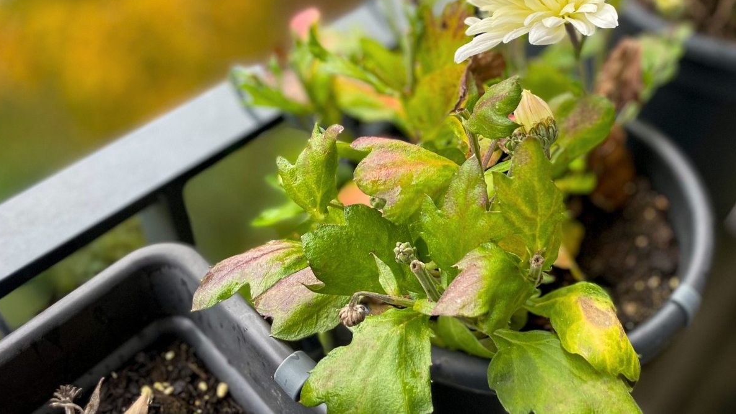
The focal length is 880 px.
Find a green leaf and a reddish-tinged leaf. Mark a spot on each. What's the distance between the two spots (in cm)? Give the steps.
Green leaf: at (528, 204), depth ≈ 30.5 cm
Reddish-tinged leaf: at (250, 271), depth ≈ 31.3 cm
Difference in the image plane ≈ 10.1 cm
Depth difference = 31.3 - 30.5 = 0.8 cm
Total distance = √(difference in the image plane² + depth difference²) = √(10.1² + 0.8²) = 10.1 cm
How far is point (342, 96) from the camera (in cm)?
43.5
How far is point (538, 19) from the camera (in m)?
0.305
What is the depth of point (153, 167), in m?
0.420
